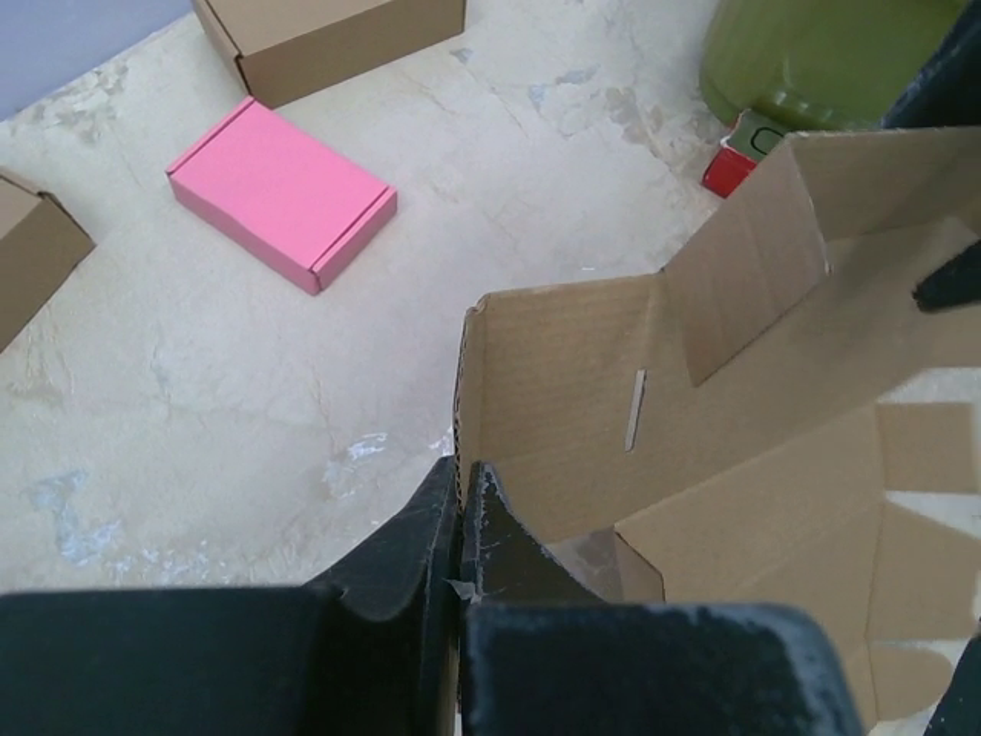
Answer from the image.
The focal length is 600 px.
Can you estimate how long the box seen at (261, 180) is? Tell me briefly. Around 5.2 in, longest side.
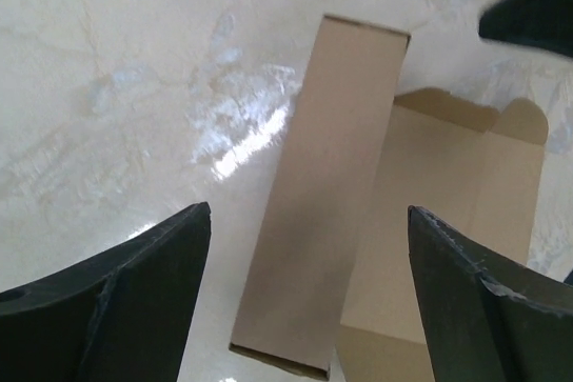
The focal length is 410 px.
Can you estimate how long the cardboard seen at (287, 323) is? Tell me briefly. Around 7.0 in, longest side.
